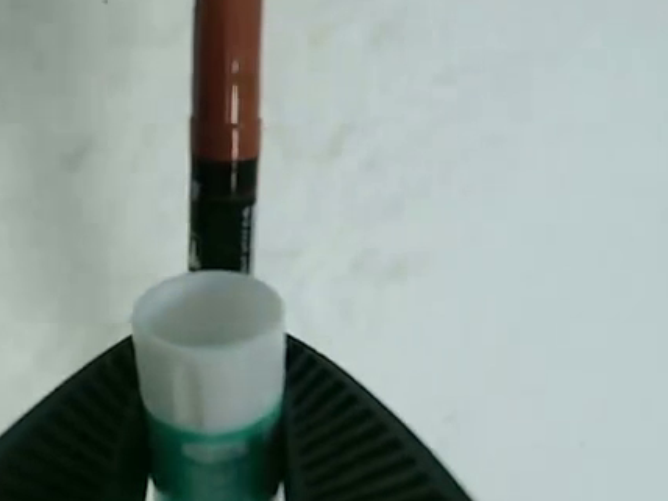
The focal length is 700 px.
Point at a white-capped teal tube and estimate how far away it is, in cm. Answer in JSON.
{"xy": [203, 497], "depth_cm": 11.0}
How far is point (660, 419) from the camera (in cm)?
28.5
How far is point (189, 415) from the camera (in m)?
0.105
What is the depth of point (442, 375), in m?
0.245
